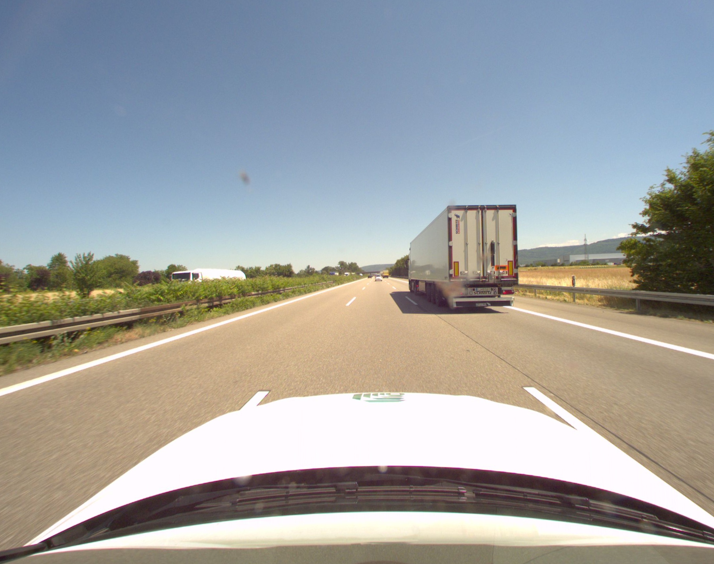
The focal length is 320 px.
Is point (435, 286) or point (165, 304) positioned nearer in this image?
point (165, 304)

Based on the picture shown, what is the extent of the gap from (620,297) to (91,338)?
65.4 feet

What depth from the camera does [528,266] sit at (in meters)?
10.6

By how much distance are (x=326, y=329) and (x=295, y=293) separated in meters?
15.7

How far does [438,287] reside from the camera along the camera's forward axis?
14.7 metres

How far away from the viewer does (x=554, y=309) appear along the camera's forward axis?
12.4 metres

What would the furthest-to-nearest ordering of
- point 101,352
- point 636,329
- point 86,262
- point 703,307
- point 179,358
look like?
point 86,262, point 703,307, point 636,329, point 101,352, point 179,358

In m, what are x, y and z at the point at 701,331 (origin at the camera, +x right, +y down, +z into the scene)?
(8.35, 1.19, 7.34)

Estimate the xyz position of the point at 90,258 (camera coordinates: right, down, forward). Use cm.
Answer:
(-2783, -247, 3515)

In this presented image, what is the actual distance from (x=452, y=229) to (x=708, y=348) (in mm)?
7014

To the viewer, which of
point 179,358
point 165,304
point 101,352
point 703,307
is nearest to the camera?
point 179,358

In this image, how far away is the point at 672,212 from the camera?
11.7m

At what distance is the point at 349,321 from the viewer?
1065 cm

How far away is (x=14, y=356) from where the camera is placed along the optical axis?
246 inches

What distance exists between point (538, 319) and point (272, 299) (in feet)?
46.8

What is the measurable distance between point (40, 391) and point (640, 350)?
9.72 meters

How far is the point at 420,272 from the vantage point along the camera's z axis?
19.9 meters

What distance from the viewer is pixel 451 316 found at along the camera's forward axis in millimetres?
11222

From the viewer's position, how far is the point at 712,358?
509cm

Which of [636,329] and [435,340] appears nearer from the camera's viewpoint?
[435,340]

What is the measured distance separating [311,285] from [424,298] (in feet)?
47.9

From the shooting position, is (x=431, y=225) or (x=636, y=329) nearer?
(x=636, y=329)

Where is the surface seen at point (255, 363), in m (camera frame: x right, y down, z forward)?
(-1.76, 1.41, 5.78)
